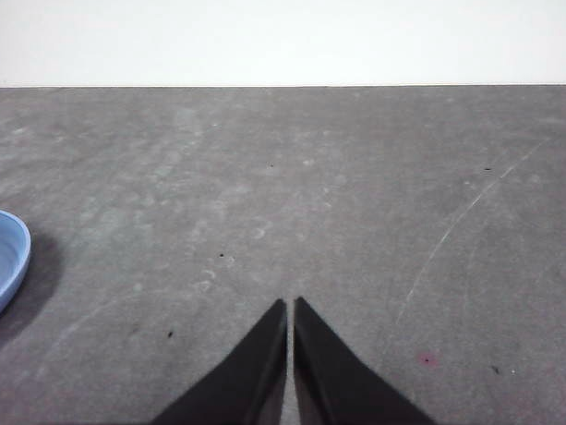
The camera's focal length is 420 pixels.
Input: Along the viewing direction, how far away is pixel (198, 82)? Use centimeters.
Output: 71.0 centimeters
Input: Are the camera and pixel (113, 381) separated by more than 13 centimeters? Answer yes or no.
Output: Yes
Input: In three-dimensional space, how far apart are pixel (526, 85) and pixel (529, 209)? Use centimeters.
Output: 37.9 centimeters
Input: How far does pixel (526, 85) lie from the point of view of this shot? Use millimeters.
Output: 651 millimeters
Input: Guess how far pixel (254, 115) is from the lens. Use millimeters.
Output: 597 millimeters
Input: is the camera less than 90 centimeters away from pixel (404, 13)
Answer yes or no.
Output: Yes
